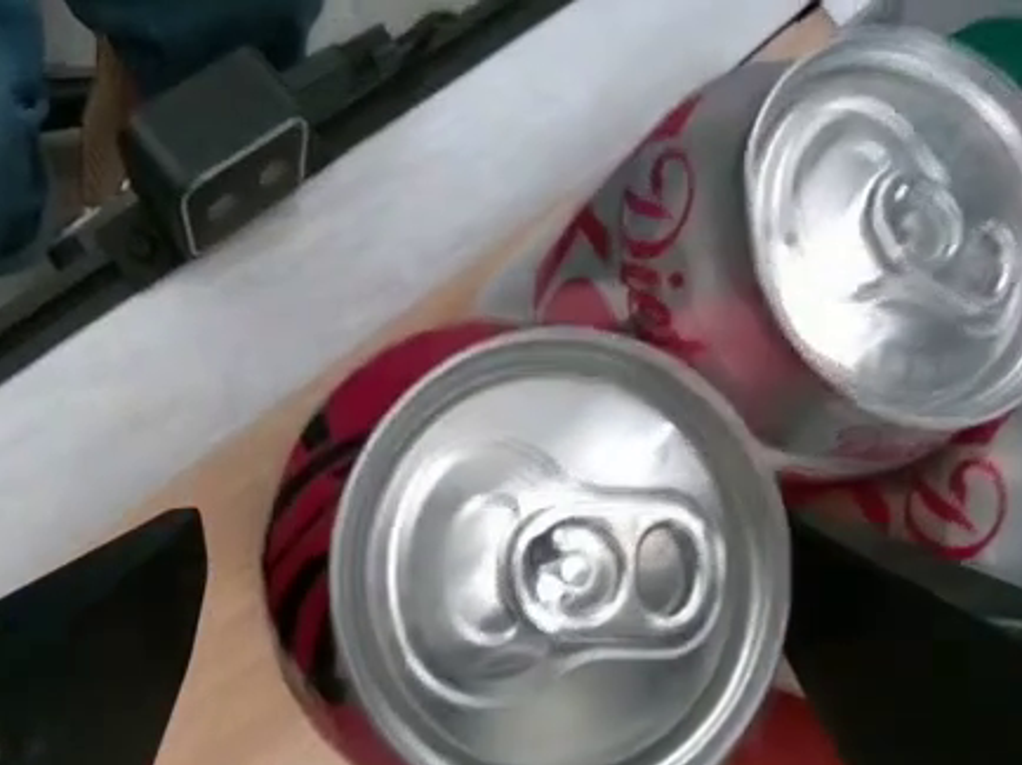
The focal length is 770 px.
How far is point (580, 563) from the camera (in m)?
0.083
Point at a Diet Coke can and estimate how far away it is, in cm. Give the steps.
Position in the image: (832, 227)
Edges: (672, 115), (976, 423)
Apparent span = √((976 - 672)² + (423 - 115)²) = 433 px
True span ≈ 5.9 cm
Distance = focal length · true span / apparent span = 770 · 5.9 / 433 = 10.5 cm
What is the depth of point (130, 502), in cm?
23.1
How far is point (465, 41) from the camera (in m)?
0.279
